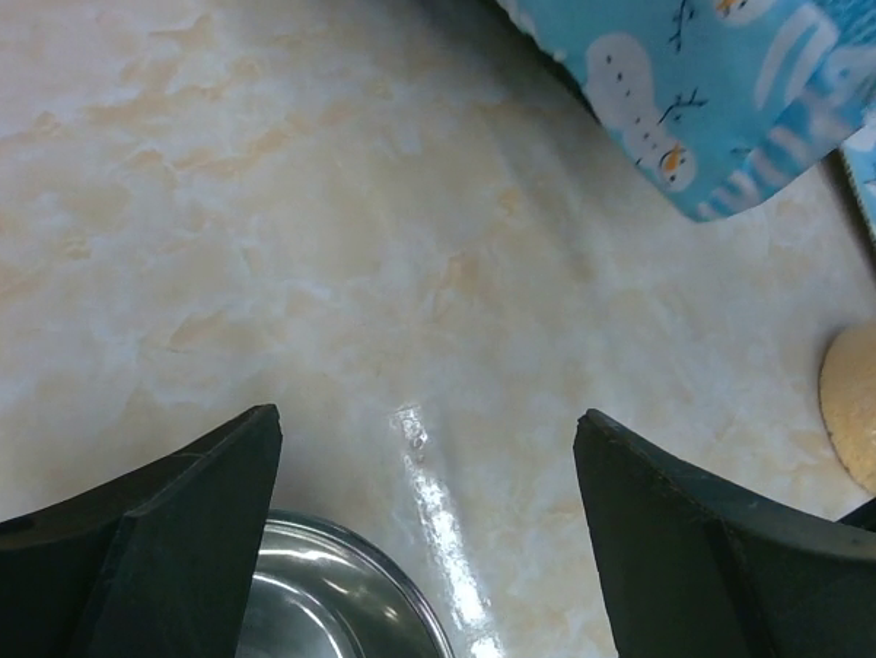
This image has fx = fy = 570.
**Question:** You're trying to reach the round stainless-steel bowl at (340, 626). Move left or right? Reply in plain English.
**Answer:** To reach the round stainless-steel bowl, the hand has to go left.

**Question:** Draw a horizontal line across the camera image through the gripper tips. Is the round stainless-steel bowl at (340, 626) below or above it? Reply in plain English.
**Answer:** The round stainless-steel bowl at (340, 626) appears below the gripper tips in the camera image.

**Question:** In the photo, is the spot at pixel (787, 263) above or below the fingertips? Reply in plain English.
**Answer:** In the photo, the spot at pixel (787, 263) is above the fingertips.

